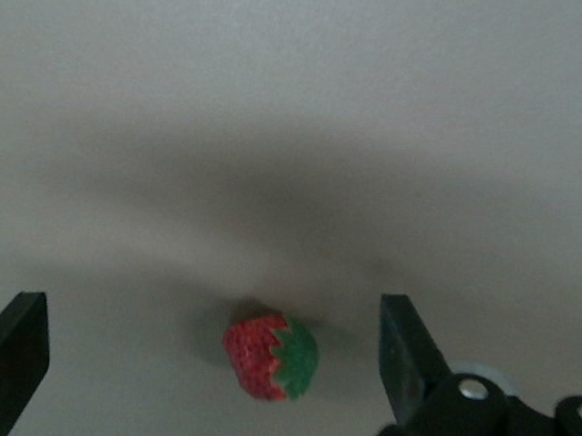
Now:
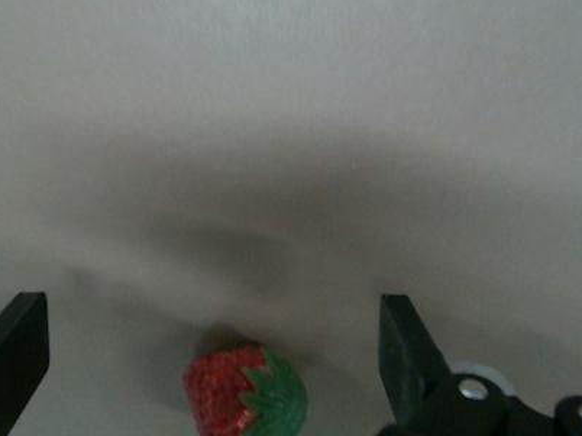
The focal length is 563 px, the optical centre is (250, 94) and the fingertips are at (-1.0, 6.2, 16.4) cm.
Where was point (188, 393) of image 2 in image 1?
[228, 350]
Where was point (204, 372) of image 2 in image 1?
[240, 334]
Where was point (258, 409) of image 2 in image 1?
[283, 358]
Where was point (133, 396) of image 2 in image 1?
[183, 356]
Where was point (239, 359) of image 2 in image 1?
[266, 323]
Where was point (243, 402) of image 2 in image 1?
[272, 353]
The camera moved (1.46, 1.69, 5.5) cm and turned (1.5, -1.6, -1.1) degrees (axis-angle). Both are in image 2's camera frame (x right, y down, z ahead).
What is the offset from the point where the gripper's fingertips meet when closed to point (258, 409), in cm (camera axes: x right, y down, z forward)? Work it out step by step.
Same point in image 1: (283, 358)
Lens distortion: small
Without the rotation = (283, 358) rotated by (-1.5, 1.6, 1.1) degrees = (294, 377)
Disparity in x = 294 − 258 = 36 px
Pixels from centre = 294 − 250 = 44 px
Depth = (focal length × move right − pixels from centre × move ahead) ÷ disparity = (563 × 1.46 − 44 × 5.5) ÷ 36 = (821.98 − 242) ÷ 36 = 579.98 ÷ 36 = 16.1 cm
Right of the camera = (x − centre x) × depth ÷ focal length = (258 − 250) × 16.1 ÷ 563 = 0.2 cm
Down from the camera = (y − centre y) × depth ÷ focal length = (409 − 94) × 16.1 ÷ 563 = 9.0 cm
Offset = (right, down, depth) − fingertips = (0.2, 9.0, 16.1) − (-1.0, 6.2, 16.4) = (1.2, 2.8, -0.3) cm
Would closing now pinch that exact spot? no
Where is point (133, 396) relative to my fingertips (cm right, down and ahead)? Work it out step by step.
Same point in image 1: (183, 356)
Lens distortion: small
Without the rotation = (183, 356) rotated by (-1.5, 1.6, 1.1) degrees = (193, 372)
Disparity in x = 193 − 133 = 60 px
Pixels from centre = 193 − 250 = -57 px
Depth = (focal length × move right − pixels from centre × move ahead) ÷ disparity = (563 × 1.46 − (-57) × 5.5) ÷ 60 = (821.98 − (-313.5)) ÷ 60 = 1135.48 ÷ 60 = 18.9 cm
Right of the camera = (x − centre x) × depth ÷ focal length = (133 − 250) × 18.9 ÷ 563 = -3.9 cm
Down from the camera = (y − centre y) × depth ÷ focal length = (396 − 94) × 18.9 ÷ 563 = 10.1 cm
Offset = (right, down, depth) − fingertips = (-3.9, 10.1, 18.9) − (-1.0, 6.2, 16.4) = (-2.9, 3.9, 2.5) cm
Would closing now pinch that exact spot? no
